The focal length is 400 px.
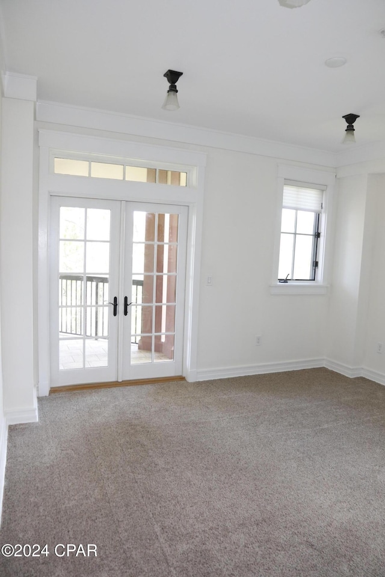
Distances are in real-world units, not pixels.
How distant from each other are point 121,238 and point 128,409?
5.73ft

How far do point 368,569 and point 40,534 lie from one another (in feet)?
5.50

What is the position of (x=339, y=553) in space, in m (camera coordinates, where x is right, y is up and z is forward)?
(0.76, -1.37, 2.06)

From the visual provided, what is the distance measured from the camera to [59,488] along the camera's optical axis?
247cm

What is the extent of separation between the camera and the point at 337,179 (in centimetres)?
519

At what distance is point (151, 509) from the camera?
2.32 meters

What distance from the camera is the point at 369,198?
191 inches

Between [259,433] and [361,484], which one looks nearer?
[361,484]

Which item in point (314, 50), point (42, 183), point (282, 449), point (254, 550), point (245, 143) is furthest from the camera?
point (245, 143)

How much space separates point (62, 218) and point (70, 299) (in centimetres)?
82

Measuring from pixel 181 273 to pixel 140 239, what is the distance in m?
0.61

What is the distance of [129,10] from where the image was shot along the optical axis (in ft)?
7.27

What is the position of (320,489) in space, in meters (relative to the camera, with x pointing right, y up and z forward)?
(0.84, -1.32, 2.62)

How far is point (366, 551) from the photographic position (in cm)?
208

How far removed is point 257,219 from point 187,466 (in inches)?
117

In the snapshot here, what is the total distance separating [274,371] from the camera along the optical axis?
5.06m

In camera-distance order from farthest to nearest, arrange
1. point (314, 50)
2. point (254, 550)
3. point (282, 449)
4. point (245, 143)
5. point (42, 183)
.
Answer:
point (245, 143)
point (42, 183)
point (282, 449)
point (314, 50)
point (254, 550)

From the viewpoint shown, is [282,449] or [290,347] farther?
[290,347]

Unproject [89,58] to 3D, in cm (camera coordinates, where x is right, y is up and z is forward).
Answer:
(-72, 162, 280)

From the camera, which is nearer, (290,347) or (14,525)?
(14,525)

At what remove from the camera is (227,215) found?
457cm

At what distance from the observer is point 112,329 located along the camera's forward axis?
14.1ft

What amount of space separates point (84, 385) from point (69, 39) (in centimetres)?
311
